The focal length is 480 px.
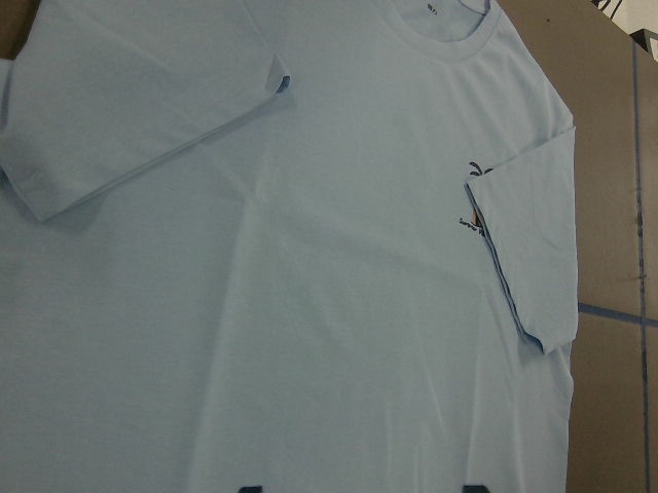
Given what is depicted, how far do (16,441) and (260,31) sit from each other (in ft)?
0.907

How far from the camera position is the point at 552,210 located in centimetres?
50.6

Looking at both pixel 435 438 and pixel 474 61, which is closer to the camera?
pixel 435 438

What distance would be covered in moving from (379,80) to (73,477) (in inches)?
13.09

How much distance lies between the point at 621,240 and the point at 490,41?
1.006ft

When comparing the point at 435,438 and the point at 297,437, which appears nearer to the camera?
the point at 297,437

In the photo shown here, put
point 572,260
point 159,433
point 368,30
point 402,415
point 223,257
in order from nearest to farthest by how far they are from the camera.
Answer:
point 159,433
point 223,257
point 402,415
point 368,30
point 572,260

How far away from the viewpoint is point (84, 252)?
24.7 cm

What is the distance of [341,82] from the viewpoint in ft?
1.178

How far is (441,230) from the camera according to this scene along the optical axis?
40.4cm

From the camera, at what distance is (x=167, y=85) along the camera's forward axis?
281 millimetres

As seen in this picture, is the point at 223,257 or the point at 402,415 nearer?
the point at 223,257

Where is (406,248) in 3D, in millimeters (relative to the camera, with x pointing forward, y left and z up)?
(379, -61, 1)

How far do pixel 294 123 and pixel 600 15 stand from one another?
1.772ft

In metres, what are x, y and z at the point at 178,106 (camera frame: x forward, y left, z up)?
(0.284, 0.090, 0.085)

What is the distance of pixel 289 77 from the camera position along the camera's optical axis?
0.329 metres

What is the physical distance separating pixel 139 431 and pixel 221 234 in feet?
0.386

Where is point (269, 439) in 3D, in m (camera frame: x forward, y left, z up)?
(0.294, 0.037, -0.117)

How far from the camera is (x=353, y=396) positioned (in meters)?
0.334

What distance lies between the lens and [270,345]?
0.990 feet

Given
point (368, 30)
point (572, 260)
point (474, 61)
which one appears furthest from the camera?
point (572, 260)

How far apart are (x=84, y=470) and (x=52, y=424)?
28 millimetres

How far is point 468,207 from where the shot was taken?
1.408 feet
